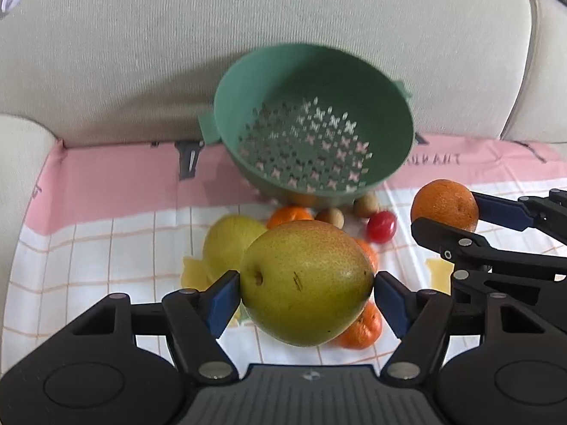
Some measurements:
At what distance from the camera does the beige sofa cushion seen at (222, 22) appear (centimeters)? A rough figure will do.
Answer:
The camera is 31 cm from the beige sofa cushion seen at (222, 22).
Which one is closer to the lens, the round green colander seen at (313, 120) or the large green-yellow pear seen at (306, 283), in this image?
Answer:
The large green-yellow pear, it seems.
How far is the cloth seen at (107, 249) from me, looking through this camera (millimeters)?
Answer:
I'd say 262 mm.
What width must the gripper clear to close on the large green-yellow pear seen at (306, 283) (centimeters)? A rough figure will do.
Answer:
6 cm, roughly.
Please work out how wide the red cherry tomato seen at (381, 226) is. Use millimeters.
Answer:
Somewhere near 30 mm.
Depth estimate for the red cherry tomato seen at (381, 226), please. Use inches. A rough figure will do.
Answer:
Around 12 in.
